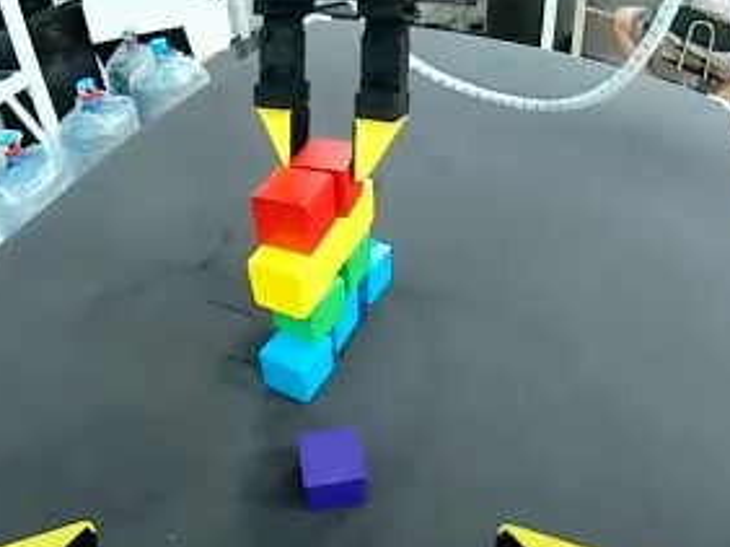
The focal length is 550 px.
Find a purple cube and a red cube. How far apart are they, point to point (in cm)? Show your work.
Purple cube: pixel (330, 452), depth ≈ 26.0 cm
Red cube: pixel (296, 211), depth ≈ 24.8 cm
Gap across the image ≈ 11.5 cm
Depth gap = 26.0 - 24.8 = 1.2 cm
Straight-line distance = √(gap across the image² + depth gap²) = √(11.5² + 1.2²) = 11.6 cm
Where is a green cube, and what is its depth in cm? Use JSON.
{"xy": [311, 327], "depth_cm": 28.9}
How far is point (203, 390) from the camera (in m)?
0.330
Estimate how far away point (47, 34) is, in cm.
152.2
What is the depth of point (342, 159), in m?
0.268
